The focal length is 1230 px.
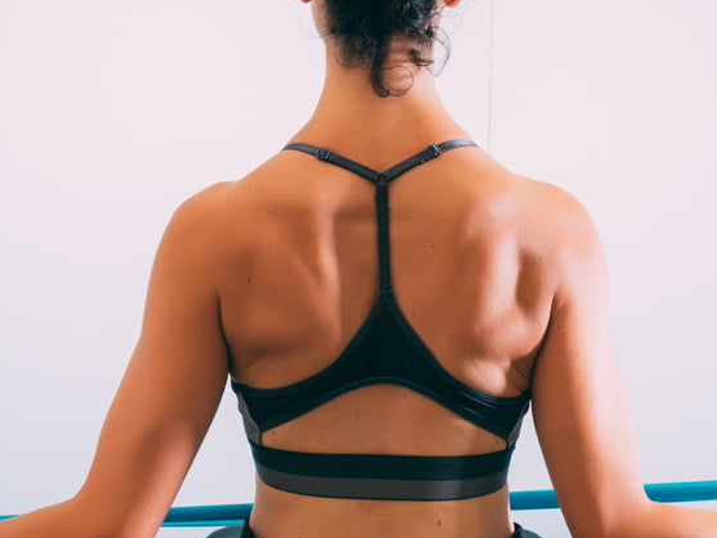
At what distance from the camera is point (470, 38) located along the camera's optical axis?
2.24 meters

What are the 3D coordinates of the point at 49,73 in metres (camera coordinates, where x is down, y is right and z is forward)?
(-0.35, -0.55, 2.24)

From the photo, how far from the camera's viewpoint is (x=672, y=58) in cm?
222

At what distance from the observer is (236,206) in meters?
1.25

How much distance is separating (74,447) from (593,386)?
1.27 metres

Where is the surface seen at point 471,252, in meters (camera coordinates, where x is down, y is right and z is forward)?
(-0.02, 0.11, 1.23)

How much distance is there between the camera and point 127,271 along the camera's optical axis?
2260mm

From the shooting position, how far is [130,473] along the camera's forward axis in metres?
1.26

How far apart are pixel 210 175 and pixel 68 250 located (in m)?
0.29

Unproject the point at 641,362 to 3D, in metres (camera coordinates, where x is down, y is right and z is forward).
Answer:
(0.17, 0.52, 2.26)

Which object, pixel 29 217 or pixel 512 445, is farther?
pixel 29 217

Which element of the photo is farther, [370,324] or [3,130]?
[3,130]

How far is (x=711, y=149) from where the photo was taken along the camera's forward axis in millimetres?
2227

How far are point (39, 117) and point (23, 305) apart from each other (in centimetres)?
34

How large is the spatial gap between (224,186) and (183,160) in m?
0.99

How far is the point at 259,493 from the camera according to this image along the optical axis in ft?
4.47

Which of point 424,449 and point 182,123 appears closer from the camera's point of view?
point 424,449

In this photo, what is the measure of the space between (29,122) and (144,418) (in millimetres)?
1127

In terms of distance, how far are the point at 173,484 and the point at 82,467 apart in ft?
3.43

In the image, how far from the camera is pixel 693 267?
2.24 meters

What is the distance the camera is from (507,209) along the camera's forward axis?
1.25 meters
